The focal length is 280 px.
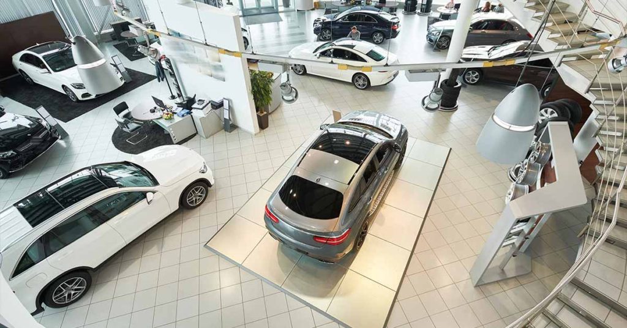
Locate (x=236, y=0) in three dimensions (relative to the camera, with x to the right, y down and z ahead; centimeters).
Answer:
(-396, -837, 1452)

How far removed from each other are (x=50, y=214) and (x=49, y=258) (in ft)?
2.02

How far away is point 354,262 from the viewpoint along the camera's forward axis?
15.0 ft

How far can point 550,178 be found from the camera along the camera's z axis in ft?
13.0

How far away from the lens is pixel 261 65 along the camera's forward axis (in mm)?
4941

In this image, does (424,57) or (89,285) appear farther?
(424,57)

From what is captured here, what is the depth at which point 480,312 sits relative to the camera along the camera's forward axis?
4.01m

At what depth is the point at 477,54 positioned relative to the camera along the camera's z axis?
332 inches

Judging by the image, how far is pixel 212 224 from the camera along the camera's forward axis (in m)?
5.27

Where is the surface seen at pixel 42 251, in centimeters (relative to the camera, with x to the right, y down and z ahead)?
(-363, 118, 381)

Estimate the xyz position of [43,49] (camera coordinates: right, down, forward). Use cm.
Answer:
(-844, -357, 889)

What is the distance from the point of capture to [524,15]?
6164 mm

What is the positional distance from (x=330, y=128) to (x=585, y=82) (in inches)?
173

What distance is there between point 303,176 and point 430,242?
2490 millimetres

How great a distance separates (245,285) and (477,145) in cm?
375

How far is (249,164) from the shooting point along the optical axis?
655 cm

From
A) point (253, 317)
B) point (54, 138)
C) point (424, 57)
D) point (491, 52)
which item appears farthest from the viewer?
point (424, 57)

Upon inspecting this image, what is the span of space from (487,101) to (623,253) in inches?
237

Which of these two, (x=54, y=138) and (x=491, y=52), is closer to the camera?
(x=54, y=138)

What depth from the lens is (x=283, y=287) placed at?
14.3 feet

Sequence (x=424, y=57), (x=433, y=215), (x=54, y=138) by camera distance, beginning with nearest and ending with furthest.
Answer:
(x=433, y=215), (x=54, y=138), (x=424, y=57)

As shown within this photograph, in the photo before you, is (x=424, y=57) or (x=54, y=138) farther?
(x=424, y=57)

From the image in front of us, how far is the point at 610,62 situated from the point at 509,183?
3.10 meters
